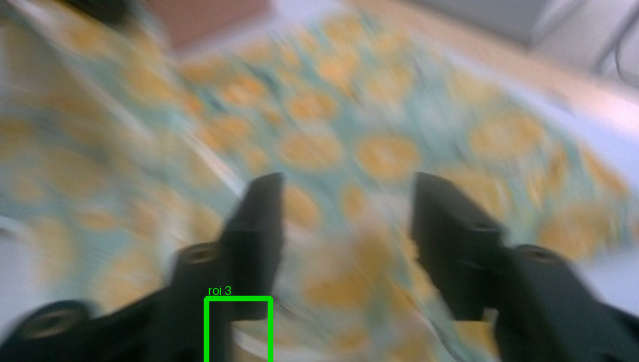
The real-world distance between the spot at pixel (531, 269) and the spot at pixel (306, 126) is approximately 22.1 cm.
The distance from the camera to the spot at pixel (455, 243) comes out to 7.7 cm.
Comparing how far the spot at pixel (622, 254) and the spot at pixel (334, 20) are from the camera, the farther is the spot at pixel (334, 20).
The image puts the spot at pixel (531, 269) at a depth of 6.4 cm.
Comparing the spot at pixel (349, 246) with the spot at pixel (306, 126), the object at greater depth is the spot at pixel (306, 126).
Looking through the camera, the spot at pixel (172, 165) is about 24.6 cm away.
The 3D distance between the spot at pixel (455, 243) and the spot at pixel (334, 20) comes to 38.4 cm.
